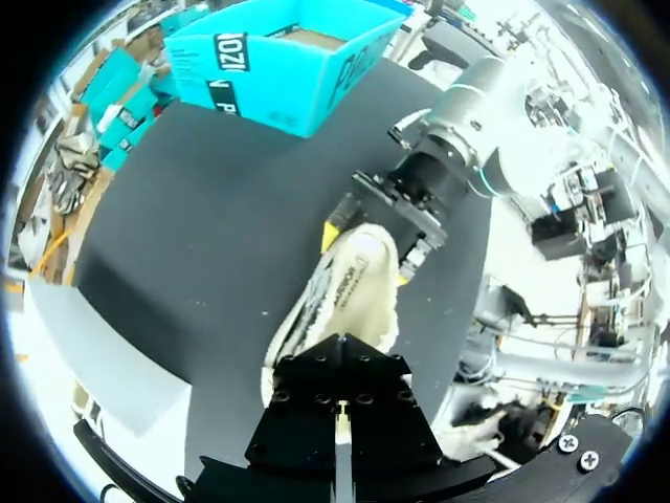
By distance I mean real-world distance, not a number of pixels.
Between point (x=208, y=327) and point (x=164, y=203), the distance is 17.9 cm.
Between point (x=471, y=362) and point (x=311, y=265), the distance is 102.5 cm.
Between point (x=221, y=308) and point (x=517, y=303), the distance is 119.9 cm.
